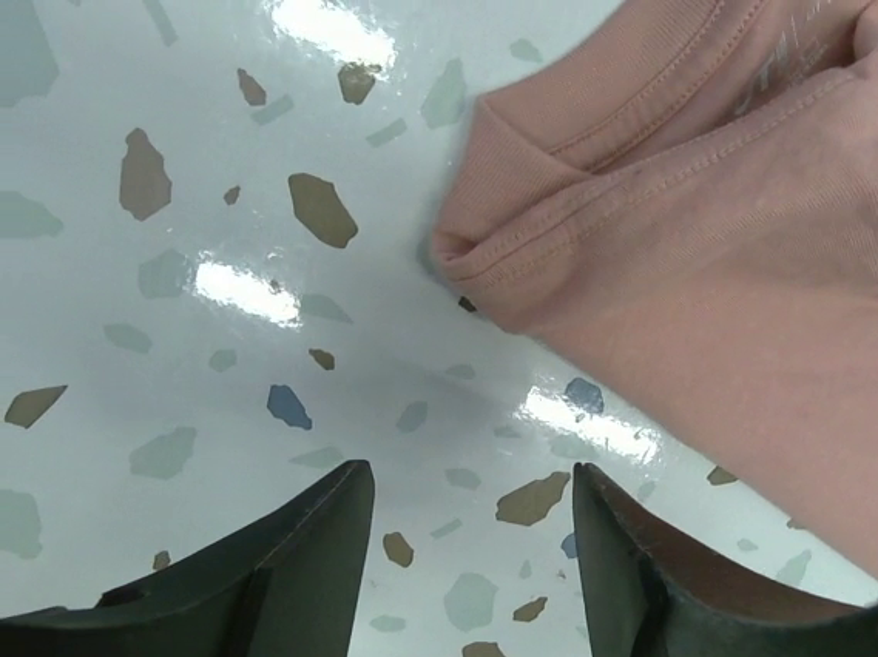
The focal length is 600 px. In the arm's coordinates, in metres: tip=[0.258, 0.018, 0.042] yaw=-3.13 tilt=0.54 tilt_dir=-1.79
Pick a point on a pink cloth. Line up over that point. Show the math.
Pink cloth: at (729, 207)
Going straight down, the gripper lands at: (460, 422)
Offset right in the image ≈ 0.057 m
Offset up in the image ≈ 0.063 m
Image right, in the arm's axes = (cos(yaw), sin(yaw)) = (cos(-3.13), sin(-3.13)) = (-1.000, -0.012)
Image up, in the arm's axes = (-sin(yaw), cos(yaw)) = (0.012, -1.000)
Move = offset right * image right + offset up * image up = 0.057 * (-1.000, -0.012) + 0.063 * (0.012, -1.000) = (-0.056, -0.064) m
Goal = tip + move = (0.258, 0.018) + (-0.056, -0.064) = (0.202, -0.046) m
Distance to move = sqrt((-0.056)^2 + (-0.064)^2) = 0.085 m
Lined up already (within 0.02 m)? 0.085 >= 0.02, so no
